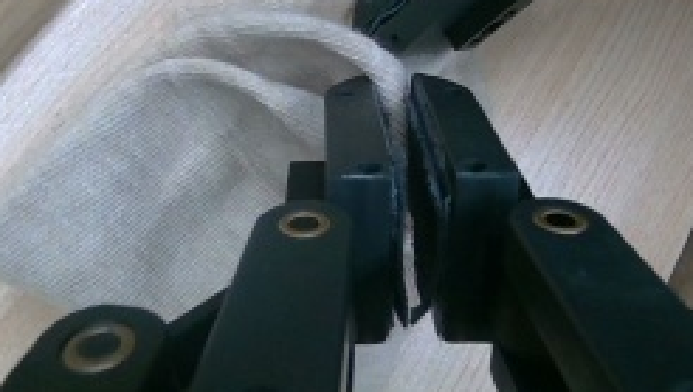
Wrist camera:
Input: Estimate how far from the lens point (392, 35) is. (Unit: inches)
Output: 5.1 in
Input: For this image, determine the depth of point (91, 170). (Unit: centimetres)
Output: 11.4 cm
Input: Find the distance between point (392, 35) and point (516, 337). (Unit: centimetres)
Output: 7.6 cm
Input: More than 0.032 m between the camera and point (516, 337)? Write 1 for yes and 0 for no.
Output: 1
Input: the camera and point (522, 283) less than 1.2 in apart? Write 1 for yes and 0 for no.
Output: 0
